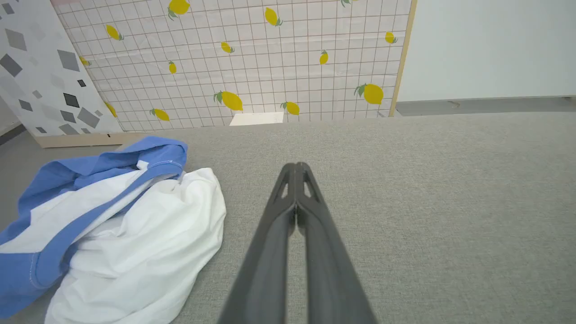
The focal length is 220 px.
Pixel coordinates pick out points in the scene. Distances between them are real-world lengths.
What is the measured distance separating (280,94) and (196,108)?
1.252 feet

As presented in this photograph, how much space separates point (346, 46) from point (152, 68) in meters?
0.766

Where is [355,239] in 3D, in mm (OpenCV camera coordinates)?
(73, 91, 231)

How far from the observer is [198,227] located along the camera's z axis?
0.213 meters

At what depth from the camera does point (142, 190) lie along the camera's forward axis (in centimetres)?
23.2

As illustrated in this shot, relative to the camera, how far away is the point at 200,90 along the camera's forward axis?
0.941 m

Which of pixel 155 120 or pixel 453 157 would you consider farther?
pixel 155 120

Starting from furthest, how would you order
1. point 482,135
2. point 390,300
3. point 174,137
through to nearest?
1. point 174,137
2. point 482,135
3. point 390,300

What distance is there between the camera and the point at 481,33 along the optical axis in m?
0.922

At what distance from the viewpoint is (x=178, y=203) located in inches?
8.72

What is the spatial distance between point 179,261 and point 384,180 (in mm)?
255

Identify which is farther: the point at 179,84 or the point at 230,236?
the point at 179,84

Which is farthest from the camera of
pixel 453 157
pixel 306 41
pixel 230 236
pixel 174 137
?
pixel 306 41

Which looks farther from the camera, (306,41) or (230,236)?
(306,41)

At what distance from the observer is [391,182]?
0.291 meters

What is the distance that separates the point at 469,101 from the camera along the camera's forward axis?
1114mm

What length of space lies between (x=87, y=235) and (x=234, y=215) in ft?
0.468

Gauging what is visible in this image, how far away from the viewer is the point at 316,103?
950 millimetres

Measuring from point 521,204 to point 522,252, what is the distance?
0.071 metres

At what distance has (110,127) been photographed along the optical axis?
1.077 metres

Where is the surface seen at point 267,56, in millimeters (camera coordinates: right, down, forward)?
(-68, -369, 842)

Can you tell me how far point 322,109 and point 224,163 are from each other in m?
0.693

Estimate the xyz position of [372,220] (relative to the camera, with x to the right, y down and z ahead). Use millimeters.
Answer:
(98, 75, 247)
